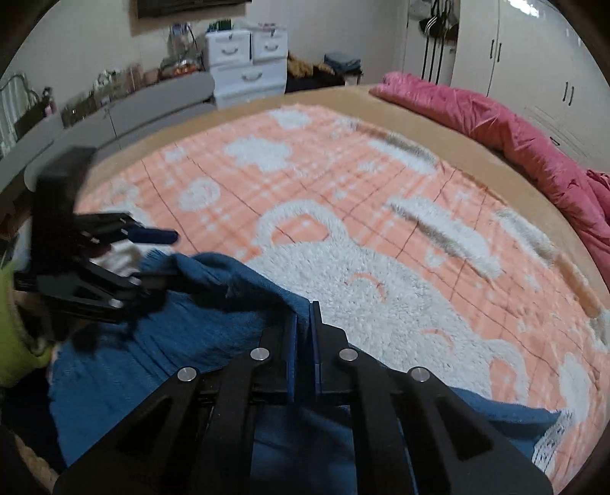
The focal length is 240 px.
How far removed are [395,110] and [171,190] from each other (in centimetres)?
72.3

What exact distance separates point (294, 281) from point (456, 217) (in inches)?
9.75

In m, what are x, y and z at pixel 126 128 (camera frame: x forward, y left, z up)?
(0.806, 0.897, 0.618)

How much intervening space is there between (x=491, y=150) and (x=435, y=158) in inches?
16.59

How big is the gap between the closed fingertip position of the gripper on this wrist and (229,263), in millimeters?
72

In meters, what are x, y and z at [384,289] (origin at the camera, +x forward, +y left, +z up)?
(0.214, -0.078, -0.038)

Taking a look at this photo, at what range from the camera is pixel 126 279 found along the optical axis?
0.14m

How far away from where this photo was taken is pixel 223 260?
16.9cm

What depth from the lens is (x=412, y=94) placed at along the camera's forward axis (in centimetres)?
64.3

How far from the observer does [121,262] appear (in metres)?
0.22

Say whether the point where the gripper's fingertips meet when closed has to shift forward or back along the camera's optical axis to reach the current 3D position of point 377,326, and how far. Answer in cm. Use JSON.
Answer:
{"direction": "forward", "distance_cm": 6.1}

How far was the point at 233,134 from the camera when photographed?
43.1cm

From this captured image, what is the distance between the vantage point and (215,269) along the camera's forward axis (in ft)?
0.55

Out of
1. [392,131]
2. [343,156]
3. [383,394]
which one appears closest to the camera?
[383,394]

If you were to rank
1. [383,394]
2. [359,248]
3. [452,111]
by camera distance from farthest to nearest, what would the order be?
1. [452,111]
2. [359,248]
3. [383,394]

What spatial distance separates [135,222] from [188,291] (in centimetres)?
10.7

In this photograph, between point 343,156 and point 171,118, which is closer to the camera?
point 343,156

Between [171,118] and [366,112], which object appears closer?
[366,112]

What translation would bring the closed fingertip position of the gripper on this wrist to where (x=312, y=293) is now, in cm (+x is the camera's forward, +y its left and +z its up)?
(8.3, -0.8, -0.3)

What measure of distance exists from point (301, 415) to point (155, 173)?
424 millimetres

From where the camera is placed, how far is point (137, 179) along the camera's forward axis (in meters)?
0.33

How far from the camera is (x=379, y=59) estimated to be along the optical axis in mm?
2039

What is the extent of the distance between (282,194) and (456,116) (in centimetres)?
71.5

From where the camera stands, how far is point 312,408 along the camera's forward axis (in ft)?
0.41

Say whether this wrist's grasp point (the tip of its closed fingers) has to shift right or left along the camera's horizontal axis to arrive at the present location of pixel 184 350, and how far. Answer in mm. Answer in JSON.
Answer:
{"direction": "left", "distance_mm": 92}

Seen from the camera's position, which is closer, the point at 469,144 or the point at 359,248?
the point at 359,248

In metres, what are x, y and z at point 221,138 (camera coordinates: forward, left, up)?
(0.422, 0.168, 0.231)
